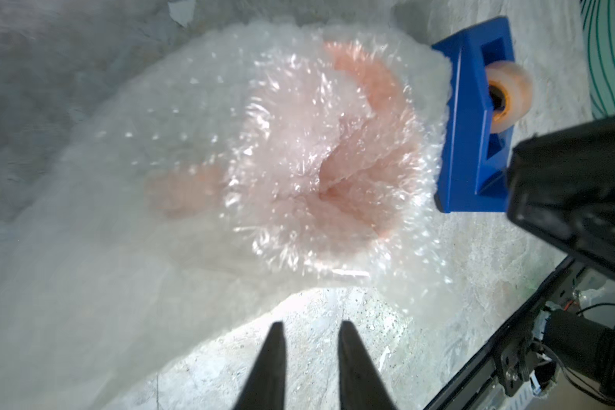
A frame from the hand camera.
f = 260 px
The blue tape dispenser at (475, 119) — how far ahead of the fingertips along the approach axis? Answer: Roughly 15 cm.
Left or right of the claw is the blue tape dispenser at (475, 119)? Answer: Right.
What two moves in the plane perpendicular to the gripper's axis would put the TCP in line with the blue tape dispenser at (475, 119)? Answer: 13 cm to the right, 4 cm up.
